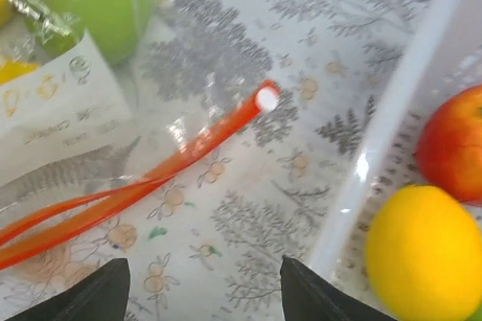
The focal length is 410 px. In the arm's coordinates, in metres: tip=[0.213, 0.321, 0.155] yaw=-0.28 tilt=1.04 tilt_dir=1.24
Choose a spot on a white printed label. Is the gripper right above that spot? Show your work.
White printed label: pixel (59, 112)
Going straight down, the gripper lands at: (191, 277)
Error right in the picture ≈ -0.075 m
Error up in the picture ≈ 0.088 m
Picture right, in the arm's axes = (cos(yaw), sin(yaw)) = (cos(-0.28), sin(-0.28)) = (0.961, -0.276)
Picture up, in the arm's axes = (-sin(yaw), cos(yaw)) = (0.276, 0.961)
Move = error right × picture right + error up × picture up = -0.075 × (0.961, -0.276) + 0.088 × (0.276, 0.961) = (-0.048, 0.105) m
New position = tip + move = (0.213, 0.321) + (-0.048, 0.105) = (0.165, 0.426) m
Distance to move = √((-0.048)² + 0.105²) = 0.115 m
Lined up (within 0.02 m)? 0.115 ≥ 0.02, so no
